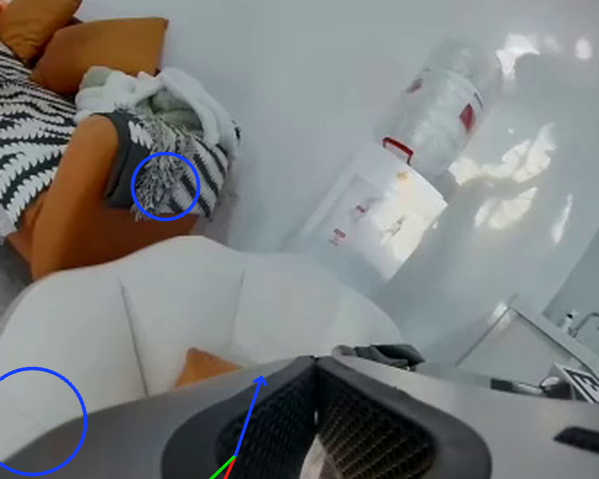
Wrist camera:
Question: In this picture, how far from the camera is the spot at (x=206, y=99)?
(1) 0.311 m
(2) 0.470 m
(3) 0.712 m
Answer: (3) 0.712 m

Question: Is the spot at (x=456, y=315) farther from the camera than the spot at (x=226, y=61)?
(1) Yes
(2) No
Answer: (1) Yes

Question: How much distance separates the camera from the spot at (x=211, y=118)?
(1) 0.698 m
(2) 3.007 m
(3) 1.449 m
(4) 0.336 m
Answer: (1) 0.698 m

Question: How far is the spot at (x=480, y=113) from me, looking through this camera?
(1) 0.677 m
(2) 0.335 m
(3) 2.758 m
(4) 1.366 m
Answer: (1) 0.677 m

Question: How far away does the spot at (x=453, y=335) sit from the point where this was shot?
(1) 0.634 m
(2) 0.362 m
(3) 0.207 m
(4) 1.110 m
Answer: (4) 1.110 m

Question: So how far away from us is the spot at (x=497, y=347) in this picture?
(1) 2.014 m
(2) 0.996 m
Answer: (2) 0.996 m

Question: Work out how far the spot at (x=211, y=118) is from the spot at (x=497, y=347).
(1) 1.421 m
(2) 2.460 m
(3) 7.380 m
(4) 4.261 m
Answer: (1) 1.421 m

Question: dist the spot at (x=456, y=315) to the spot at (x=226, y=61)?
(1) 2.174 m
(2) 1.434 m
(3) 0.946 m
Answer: (2) 1.434 m

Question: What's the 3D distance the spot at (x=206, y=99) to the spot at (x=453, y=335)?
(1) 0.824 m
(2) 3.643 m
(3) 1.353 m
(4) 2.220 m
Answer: (3) 1.353 m

